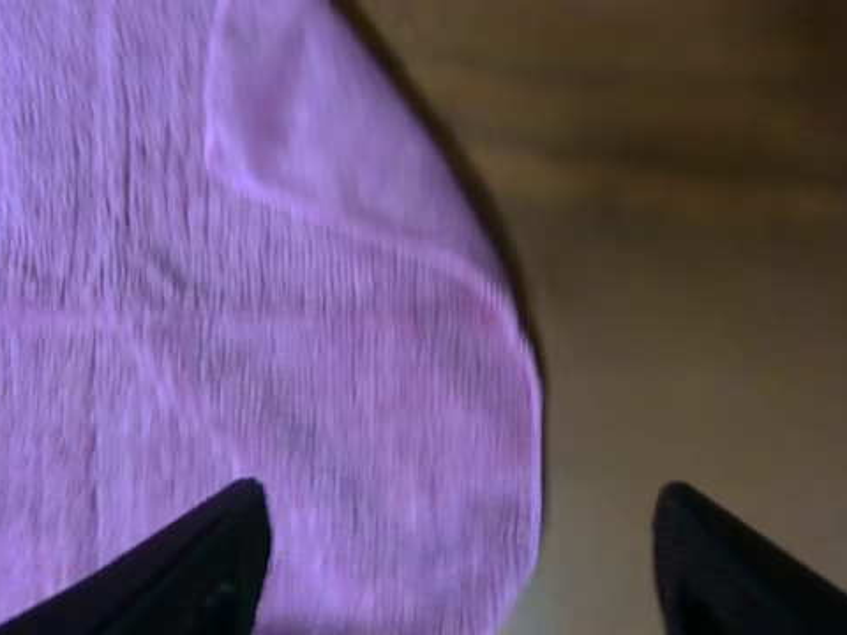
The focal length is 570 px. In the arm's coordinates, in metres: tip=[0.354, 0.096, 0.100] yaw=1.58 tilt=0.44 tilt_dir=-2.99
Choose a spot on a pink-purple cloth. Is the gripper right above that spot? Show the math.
Pink-purple cloth: at (203, 298)
Going straight down, the gripper lands at: (476, 414)
Offset right in the image ~ -0.100 m
Offset up in the image ~ 0.041 m
Image right, in the arm's axes = (cos(yaw), sin(yaw)) = (cos(1.58), sin(1.58)) = (-0.009, 1.000)
Image up, in the arm's axes = (-sin(yaw), cos(yaw)) = (-1.000, -0.009)
Move = offset right * image right + offset up * image up = -0.100 * (-0.009, 1.000) + 0.041 * (-1.000, -0.009) = (-0.040, -0.100) m
Goal = tip + move = (0.354, 0.096) + (-0.040, -0.100) = (0.314, -0.004) m
Length of the move = sqrt((-0.040)**2 + (-0.100)**2) = 0.108 m
Lined up (within 0.02 m)? 0.108 >= 0.02, so no
